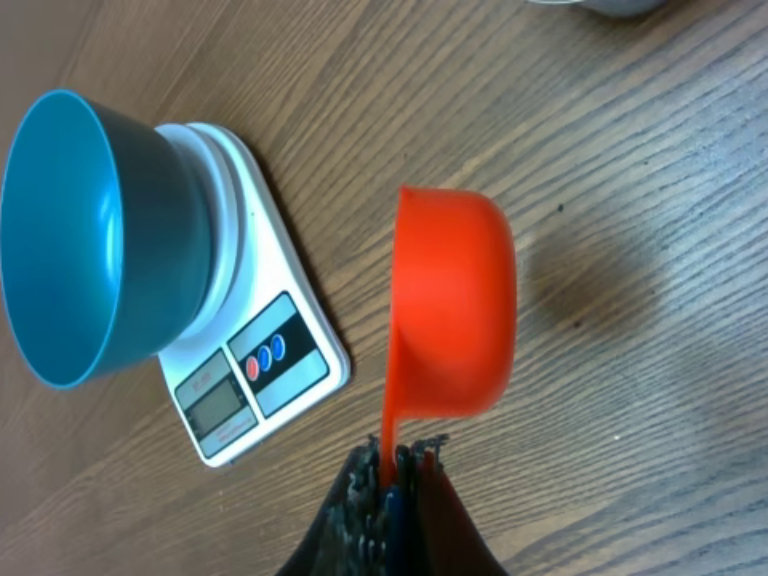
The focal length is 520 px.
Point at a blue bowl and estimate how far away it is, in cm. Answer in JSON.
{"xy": [103, 210], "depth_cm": 36.5}
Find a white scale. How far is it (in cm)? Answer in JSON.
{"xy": [256, 360], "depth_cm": 31.7}
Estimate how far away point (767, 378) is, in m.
0.185
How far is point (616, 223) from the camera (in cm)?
21.5
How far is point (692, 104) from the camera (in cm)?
19.8
